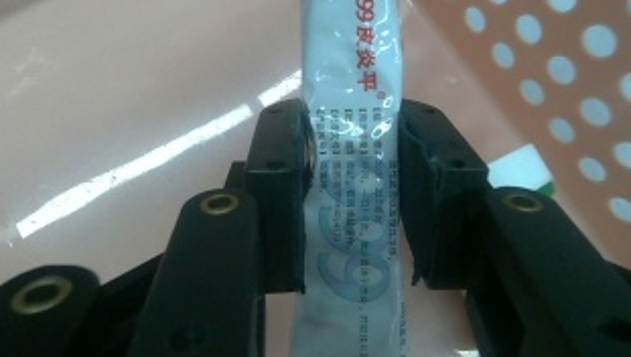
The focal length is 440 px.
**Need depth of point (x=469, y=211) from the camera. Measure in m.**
0.081 metres.

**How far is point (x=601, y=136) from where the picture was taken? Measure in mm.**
124 millimetres.

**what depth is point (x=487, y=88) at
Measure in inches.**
6.1 inches.

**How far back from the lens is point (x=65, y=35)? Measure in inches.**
6.2 inches.

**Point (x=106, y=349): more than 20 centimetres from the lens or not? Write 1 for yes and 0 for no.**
0

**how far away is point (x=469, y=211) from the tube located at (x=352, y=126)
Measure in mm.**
31 millimetres.

